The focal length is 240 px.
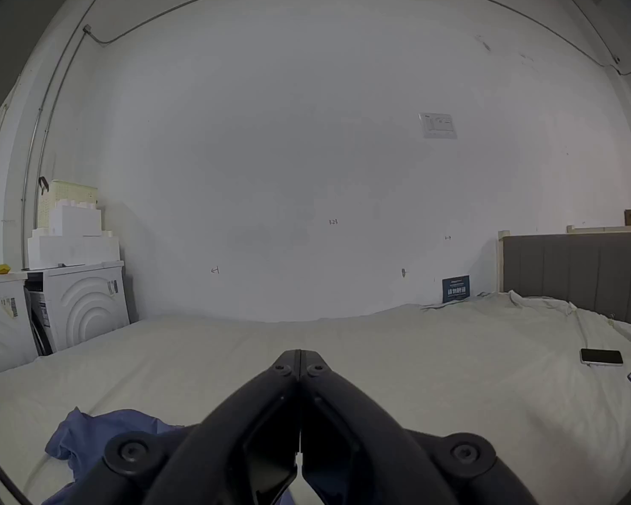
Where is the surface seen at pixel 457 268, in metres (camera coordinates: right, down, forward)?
(0.770, 0.091, 1.165)

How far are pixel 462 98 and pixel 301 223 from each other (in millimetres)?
1275

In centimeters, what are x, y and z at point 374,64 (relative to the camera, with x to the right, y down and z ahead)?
(37.1, -111.8, 113.3)

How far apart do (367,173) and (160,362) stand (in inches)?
47.49

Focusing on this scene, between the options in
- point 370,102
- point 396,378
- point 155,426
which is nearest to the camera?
point 155,426

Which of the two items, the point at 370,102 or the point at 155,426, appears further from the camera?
the point at 370,102

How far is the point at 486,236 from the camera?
1.151 m

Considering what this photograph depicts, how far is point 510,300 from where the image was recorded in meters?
0.876

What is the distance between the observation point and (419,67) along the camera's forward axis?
1122mm

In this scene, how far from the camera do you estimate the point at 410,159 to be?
3.797 feet

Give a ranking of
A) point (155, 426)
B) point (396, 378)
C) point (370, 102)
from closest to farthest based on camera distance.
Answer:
point (155, 426) < point (396, 378) < point (370, 102)

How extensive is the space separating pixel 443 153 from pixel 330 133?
0.634 metres

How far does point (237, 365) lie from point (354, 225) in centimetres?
82.8

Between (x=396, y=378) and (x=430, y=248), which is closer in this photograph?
(x=396, y=378)

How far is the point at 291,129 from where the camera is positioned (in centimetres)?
116.8

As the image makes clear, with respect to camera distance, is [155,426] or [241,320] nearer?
[155,426]

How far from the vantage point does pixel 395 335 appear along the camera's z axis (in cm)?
80.7

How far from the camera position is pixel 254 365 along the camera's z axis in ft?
2.148

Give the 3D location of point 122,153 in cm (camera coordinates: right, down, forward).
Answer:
(-131.6, -67.8, 121.2)

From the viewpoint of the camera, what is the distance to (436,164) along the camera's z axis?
115.3 cm

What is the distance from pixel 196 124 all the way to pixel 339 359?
1.417m

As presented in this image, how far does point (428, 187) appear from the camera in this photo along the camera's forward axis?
1.160 m

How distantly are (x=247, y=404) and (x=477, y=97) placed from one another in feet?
5.959
